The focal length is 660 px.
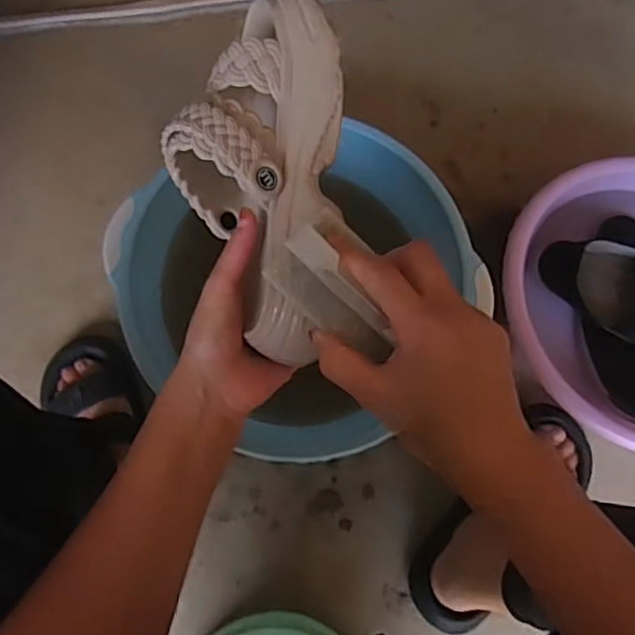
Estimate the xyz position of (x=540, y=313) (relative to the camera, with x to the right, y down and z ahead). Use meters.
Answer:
(0.278, -0.010, 0.844)

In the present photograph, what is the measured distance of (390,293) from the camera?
0.360m

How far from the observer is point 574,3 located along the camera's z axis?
98.0cm

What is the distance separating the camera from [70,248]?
2.681 feet

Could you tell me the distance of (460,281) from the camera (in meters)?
0.717

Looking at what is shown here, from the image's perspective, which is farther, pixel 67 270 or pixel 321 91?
pixel 67 270

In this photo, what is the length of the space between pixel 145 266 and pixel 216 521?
30.3 centimetres

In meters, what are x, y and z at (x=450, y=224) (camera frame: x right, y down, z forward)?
(0.145, -0.105, 0.722)

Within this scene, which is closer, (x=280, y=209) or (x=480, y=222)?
(x=280, y=209)

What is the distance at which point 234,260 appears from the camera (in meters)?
0.448

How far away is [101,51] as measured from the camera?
0.900 metres

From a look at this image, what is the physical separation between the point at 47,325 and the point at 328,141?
517 millimetres

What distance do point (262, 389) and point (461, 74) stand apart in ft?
2.226

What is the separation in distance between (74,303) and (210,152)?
47.9cm

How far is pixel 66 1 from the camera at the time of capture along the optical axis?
0.933m

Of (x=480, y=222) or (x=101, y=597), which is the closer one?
(x=101, y=597)

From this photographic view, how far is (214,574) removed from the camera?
77.7 cm

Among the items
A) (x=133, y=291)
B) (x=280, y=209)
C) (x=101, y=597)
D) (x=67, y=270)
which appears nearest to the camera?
(x=101, y=597)

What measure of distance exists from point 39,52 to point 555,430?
0.839 metres

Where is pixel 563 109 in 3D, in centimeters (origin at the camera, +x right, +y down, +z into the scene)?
(36.2, -30.8, 94.8)

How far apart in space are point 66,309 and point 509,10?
0.780m

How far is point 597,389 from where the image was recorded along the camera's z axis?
0.813 metres

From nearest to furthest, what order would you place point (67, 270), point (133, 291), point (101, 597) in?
point (101, 597) → point (133, 291) → point (67, 270)
